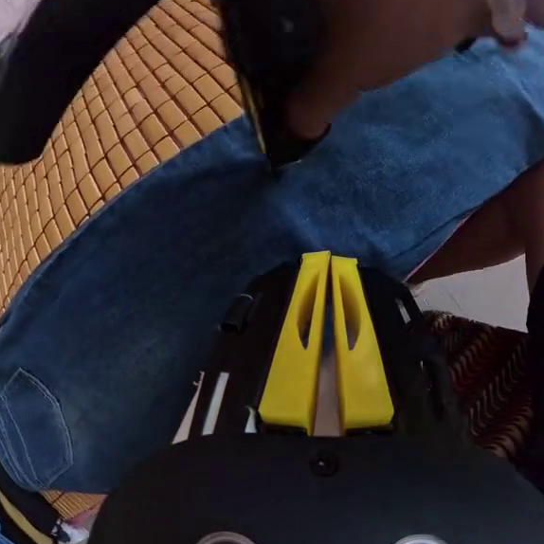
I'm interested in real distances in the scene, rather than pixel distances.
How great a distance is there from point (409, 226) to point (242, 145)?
155mm

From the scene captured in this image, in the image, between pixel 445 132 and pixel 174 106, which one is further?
pixel 174 106

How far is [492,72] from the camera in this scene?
16.9 cm

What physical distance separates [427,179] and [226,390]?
0.689 ft

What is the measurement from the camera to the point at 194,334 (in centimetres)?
21.0

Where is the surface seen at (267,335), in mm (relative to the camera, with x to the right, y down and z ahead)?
(-2, 20, 84)

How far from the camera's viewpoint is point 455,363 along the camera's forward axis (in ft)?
1.146

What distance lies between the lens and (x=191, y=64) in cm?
25.2

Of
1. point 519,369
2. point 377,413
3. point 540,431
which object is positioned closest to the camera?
point 377,413

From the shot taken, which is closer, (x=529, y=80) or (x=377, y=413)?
(x=377, y=413)

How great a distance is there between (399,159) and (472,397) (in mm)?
321

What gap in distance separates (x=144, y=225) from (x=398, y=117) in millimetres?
242

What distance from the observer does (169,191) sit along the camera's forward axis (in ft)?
0.727

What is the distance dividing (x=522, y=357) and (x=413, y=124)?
314 millimetres

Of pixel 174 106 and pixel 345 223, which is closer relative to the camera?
pixel 345 223

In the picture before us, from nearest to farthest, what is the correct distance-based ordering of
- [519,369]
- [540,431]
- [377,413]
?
[377,413] < [540,431] < [519,369]

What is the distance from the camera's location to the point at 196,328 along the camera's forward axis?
0.689ft

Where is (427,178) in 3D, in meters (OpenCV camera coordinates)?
(0.126, -0.077, 0.185)

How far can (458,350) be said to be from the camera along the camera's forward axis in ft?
1.205

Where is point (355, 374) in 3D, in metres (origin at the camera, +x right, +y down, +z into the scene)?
(0.022, 0.029, 0.069)

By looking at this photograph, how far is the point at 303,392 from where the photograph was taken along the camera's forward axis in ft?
0.221

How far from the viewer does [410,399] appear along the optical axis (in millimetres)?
59

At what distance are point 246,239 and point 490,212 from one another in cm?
34.8
